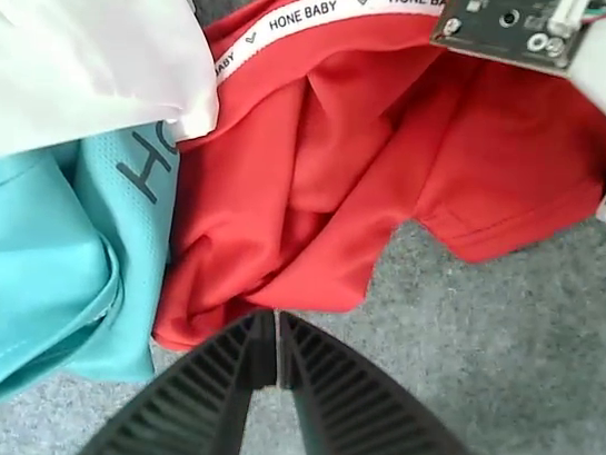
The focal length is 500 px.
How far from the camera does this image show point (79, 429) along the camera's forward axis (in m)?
0.27

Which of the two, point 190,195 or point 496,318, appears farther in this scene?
point 496,318

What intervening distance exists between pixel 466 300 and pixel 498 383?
1.80 inches

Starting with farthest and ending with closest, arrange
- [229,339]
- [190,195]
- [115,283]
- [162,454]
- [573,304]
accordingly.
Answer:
[573,304], [190,195], [115,283], [229,339], [162,454]

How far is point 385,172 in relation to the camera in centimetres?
20.8

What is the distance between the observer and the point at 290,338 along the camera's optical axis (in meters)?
0.12

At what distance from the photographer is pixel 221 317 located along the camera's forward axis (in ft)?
0.69

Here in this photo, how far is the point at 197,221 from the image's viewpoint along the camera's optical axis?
0.20 meters

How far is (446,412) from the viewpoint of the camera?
25.2 centimetres

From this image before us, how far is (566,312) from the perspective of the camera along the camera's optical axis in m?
0.24

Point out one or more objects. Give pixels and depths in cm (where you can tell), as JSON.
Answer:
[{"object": "white shirt", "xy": [61, 55]}, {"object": "teal shirt", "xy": [39, 265]}, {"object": "red shirt", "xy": [371, 164], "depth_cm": 21.2}]

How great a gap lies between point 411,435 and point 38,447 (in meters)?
0.26

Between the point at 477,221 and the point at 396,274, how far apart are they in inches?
1.76

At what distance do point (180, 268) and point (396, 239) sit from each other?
102 mm

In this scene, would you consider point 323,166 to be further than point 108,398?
No

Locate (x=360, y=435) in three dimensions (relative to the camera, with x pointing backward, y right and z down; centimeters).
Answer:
(-8.7, 1.0, 3.6)

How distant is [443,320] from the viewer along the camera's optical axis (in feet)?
0.80

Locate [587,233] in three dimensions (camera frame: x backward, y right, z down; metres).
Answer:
(-0.233, 0.131, 0.003)
